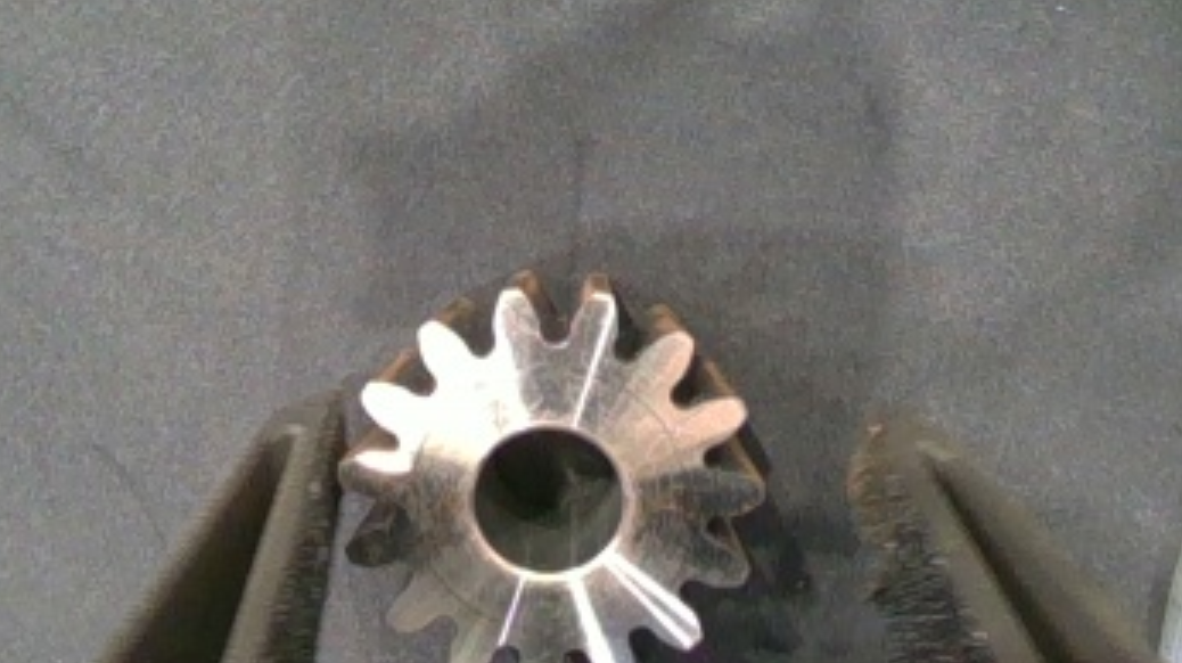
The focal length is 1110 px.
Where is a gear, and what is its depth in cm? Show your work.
Location: (579, 548)
Edges: (400, 537), (741, 426)
Size in pixels = √((741 − 400)² + (537 − 426)²) = 359 px
Actual size ≈ 3.6 cm
Distance = focal length × actual size ÷ size in pixels = 1110 × 3.6 ÷ 359 = 11.1 cm
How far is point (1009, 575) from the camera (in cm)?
9.7
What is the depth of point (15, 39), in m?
0.126
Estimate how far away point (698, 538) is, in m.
0.112
